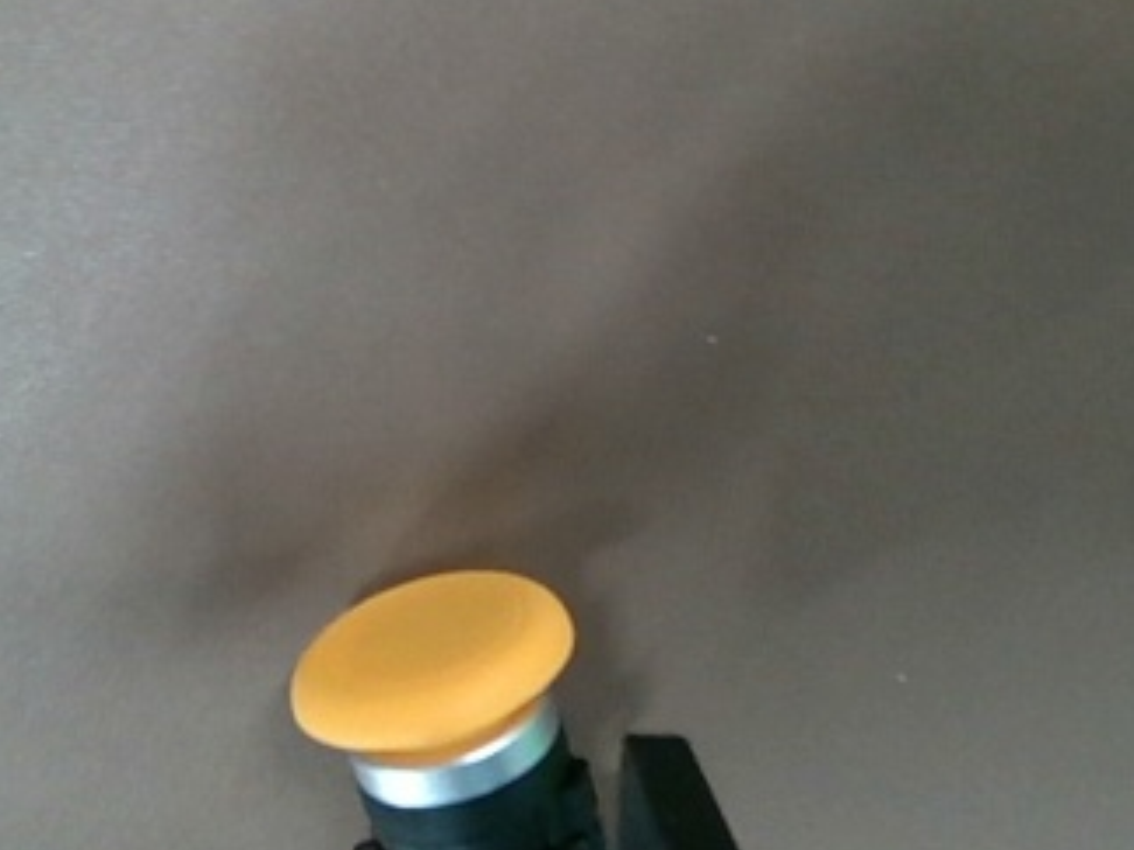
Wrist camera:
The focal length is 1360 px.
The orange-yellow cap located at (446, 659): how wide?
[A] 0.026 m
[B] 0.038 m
B
